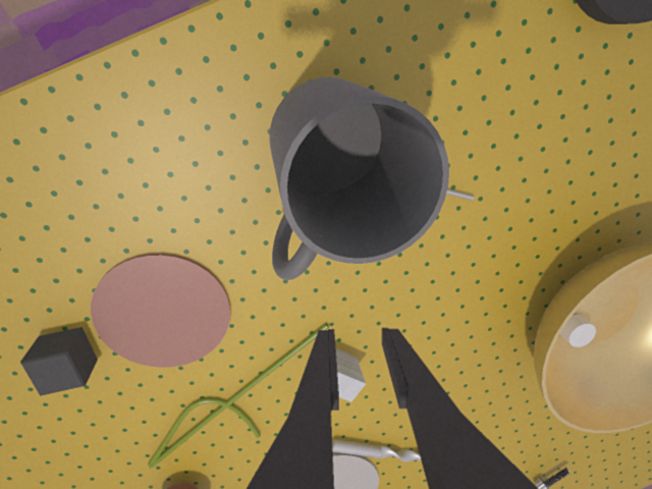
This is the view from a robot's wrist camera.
[INFO] the cube at (59, 361) depth (from camera): 0.294m
[INFO] distance between the mug at (352, 174) and the block at (348, 376): 0.156m
[INFO] the mug at (352, 174) z-depth: 0.301m
[INFO] the block at (348, 376) camera depth: 0.340m
[INFO] the bowl at (617, 349) observed depth: 0.411m
[INFO] closest to lens, the cap at (578, 331) or the coaster at (160, 310): the coaster
